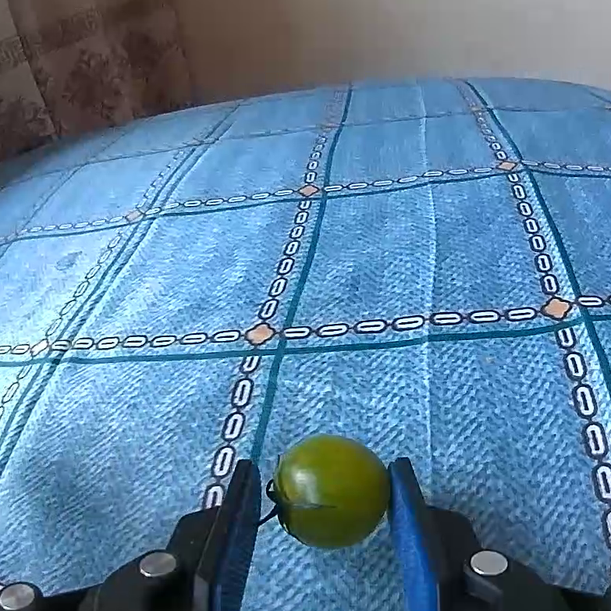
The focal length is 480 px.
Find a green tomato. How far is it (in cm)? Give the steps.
Location: (329, 488)
Opposite edges: (275, 473), (385, 511)
Apparent span = sqrt((385 - 275)^2 + (511 - 473)^2) = 116 px
True span: about 2.7 cm
Depth = focal length * true span / apparent span = 480 * 2.7 / 116 = 11.2 cm
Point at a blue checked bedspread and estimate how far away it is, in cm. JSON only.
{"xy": [512, 284], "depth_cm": 20.1}
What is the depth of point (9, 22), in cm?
47.4
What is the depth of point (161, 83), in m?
0.994
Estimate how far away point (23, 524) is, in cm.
15.0
